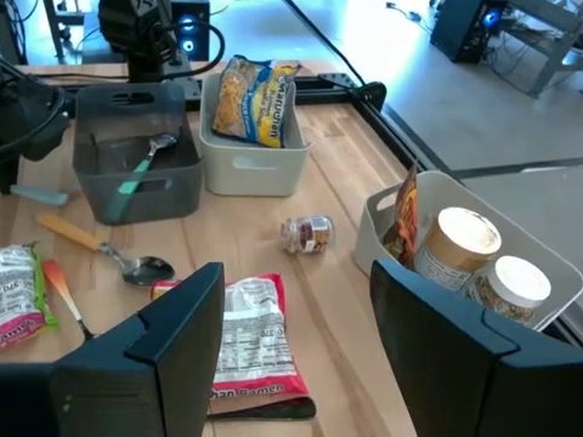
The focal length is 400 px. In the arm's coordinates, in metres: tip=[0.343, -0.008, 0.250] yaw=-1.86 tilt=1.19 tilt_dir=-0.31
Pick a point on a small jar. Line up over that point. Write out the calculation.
Small jar: at (307, 234)
Going straight down, the gripper lands: below the image
Offset right in the image ≈ 0.044 m
Offset up in the image ≈ 0.244 m
Image right, in the arm's axes = (cos(yaw), sin(yaw)) = (cos(-1.86), sin(-1.86)) = (-0.285, -0.958)
Image up, in the arm's axes = (-sin(yaw), cos(yaw)) = (0.958, -0.285)
Move = offset right × image right + offset up × image up = 0.044 × (-0.285, -0.958) + 0.244 × (0.958, -0.285) = (0.221, -0.112) m
Target = tip + move = (0.343, -0.008) + (0.221, -0.112) = (0.564, -0.120) m
Distance to move = √(0.221² + (-0.112)²) = 0.248 m
Lined up to begin with (within 0.02 m)? 0.248 ≥ 0.02, so no
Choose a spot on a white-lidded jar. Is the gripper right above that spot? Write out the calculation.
White-lidded jar: at (509, 287)
Going straight down, the gripper lands: below the image
Offset right in the image ≈ 0.194 m
Offset up in the image ≈ 0.130 m
Image right, in the arm's axes = (cos(yaw), sin(yaw)) = (cos(-1.86), sin(-1.86)) = (-0.285, -0.958)
Image up, in the arm's axes = (-sin(yaw), cos(yaw)) = (0.958, -0.285)
Move = offset right × image right + offset up × image up = 0.194 × (-0.285, -0.958) + 0.130 × (0.958, -0.285) = (0.069, -0.223) m
Target = tip + move = (0.343, -0.008) + (0.069, -0.223) = (0.412, -0.231) m
Distance to move = √(0.069² + (-0.223)²) = 0.233 m
Lined up (within 0.02 m)? 0.233 ≥ 0.02, so no
